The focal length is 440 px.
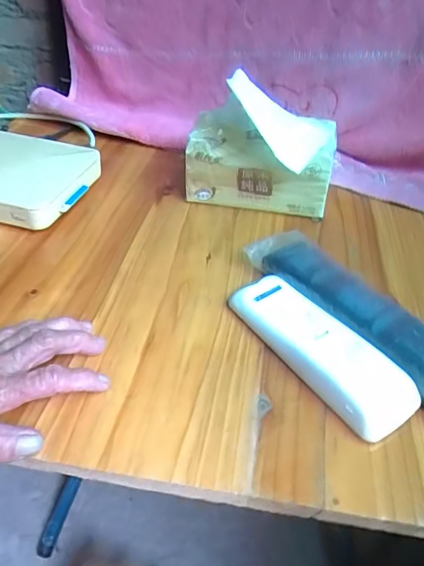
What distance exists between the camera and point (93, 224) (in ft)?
1.519

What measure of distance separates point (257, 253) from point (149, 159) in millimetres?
263

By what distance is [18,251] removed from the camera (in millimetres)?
427

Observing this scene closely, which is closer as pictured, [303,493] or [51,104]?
[303,493]

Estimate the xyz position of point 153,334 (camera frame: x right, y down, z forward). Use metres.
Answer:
(-0.046, 0.040, 0.347)

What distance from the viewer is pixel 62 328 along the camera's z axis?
31.9cm

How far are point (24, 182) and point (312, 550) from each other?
0.705m

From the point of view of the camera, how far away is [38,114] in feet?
2.094

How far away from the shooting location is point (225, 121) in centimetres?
47.0

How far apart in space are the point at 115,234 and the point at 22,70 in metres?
0.538

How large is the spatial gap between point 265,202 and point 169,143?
0.189 m

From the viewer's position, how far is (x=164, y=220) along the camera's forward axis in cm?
48.0

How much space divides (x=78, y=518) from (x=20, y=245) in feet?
1.843

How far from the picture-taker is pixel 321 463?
0.889 feet

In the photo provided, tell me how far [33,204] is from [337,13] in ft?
1.311

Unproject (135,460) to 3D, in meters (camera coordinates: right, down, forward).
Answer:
(-0.047, 0.108, 0.270)

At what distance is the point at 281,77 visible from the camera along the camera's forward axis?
55.5cm

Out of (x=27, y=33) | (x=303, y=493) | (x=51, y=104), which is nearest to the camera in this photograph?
(x=303, y=493)

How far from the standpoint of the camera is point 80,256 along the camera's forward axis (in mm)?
422

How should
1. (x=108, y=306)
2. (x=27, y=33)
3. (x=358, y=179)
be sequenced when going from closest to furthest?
(x=108, y=306) < (x=358, y=179) < (x=27, y=33)

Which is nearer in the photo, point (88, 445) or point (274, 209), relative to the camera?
point (88, 445)

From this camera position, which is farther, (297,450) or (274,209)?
(274,209)

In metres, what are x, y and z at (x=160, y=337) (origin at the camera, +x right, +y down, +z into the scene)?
(-0.040, 0.043, 0.346)
